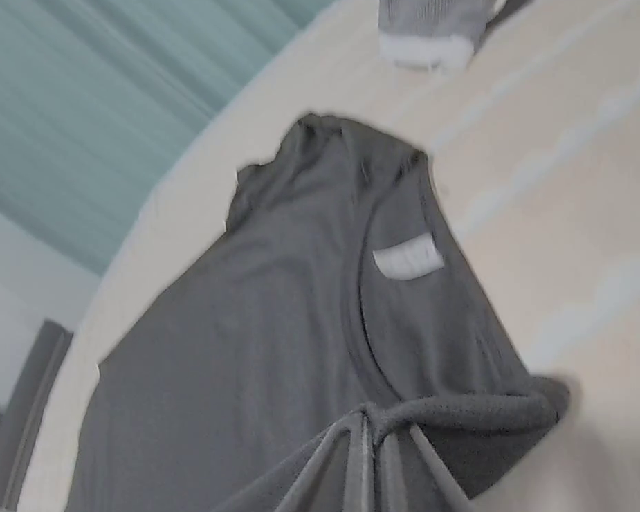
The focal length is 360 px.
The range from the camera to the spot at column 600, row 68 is 15.0cm.
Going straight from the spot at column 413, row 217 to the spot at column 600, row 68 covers 14.3cm.
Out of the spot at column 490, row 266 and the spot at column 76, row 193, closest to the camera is the spot at column 490, row 266.
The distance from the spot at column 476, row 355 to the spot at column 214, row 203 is 50.5cm.
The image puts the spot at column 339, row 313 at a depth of 20.9cm.
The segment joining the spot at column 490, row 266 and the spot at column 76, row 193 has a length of 238.6cm.
